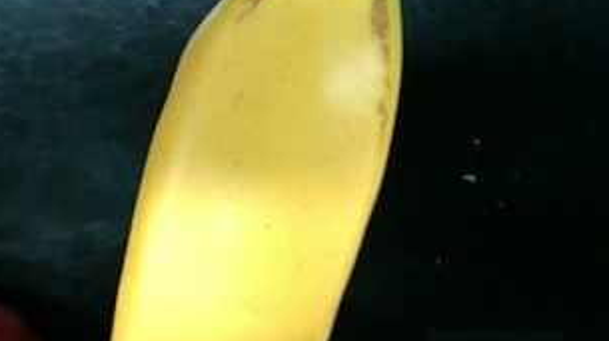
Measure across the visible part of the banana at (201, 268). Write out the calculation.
True span ≈ 3.1 cm
Edge pixels: (127, 250), (338, 304)
Span in the image = sqrt((338 - 127)^2 + (304 - 250)^2) = 218 px
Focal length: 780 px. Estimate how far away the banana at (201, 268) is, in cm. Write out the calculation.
Distance = focal length * true span / span in the image = 780 * 3.1 / 218 = 11.1 cm
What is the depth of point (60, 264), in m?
0.250
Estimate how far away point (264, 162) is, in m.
0.104
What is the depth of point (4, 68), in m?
0.232
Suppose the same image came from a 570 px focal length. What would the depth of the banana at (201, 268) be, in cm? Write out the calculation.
Distance = focal length * true span / span in the image = 570 * 3.1 / 218 = 8.1 cm
